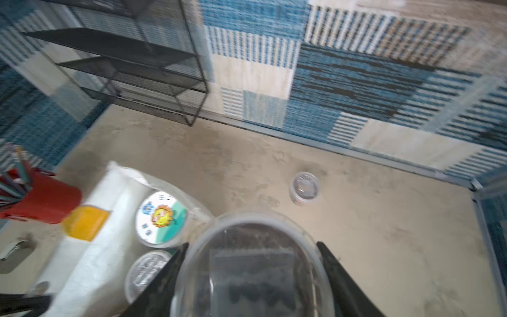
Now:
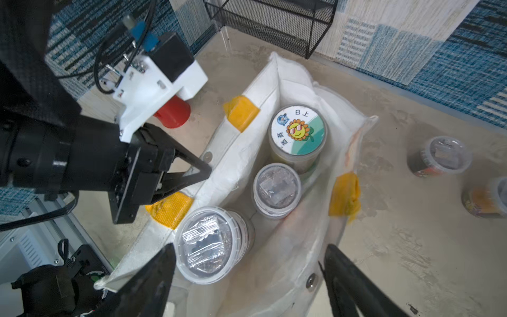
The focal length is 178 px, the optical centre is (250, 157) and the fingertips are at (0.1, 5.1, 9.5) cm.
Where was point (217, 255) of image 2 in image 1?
out of view
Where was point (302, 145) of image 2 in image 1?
[165, 231]
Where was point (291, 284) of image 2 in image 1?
out of view
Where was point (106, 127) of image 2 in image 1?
out of view
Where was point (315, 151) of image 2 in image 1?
[178, 234]
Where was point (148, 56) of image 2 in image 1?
out of view
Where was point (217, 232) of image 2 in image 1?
out of view
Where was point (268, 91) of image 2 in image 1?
[116, 192]
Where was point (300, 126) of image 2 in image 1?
[164, 212]
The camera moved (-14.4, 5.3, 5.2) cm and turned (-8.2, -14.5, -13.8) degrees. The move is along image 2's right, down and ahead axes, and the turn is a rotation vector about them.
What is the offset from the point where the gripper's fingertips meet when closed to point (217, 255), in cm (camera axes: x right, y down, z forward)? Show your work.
In image 1: out of view, so can't triangulate
Depth by eye ≈ 18.4 cm
Right of the camera ≈ -3.4 cm
Down from the camera ≈ 9.4 cm
From the fingertips = (right, down, depth) - fingertips = (-3.4, 9.4, 18.4) - (0.1, 5.1, 9.5) = (-3.5, 4.3, 8.9) cm
Between the fingers? no
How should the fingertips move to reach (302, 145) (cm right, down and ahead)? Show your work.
In image 1: (165, 231)
Lens distortion: small
Corrected for the turn = (165, 231) rotated by (8.2, 14.5, 13.8) degrees = (207, 183)
Shift in x = 207 - 302 = -95 px
Pixels from centre = 207 - 250 = -43 px
Depth = (focal length · move right - pixels from centre · move ahead) / shift = (178 · (-14.4) - (-43) · 5.2) / (-95) = (-2563.2 - (-223.6)) / (-95) = -2339.6 / (-95) = 24.6 cm
Right of the camera ≈ 7.1 cm
Down from the camera ≈ -1.5 cm
From the fingertips = (right, down, depth) - fingertips = (7.1, -1.5, 24.6) - (0.1, 5.1, 9.5) = (7.0, -6.6, 15.1) cm
Between the fingers? no
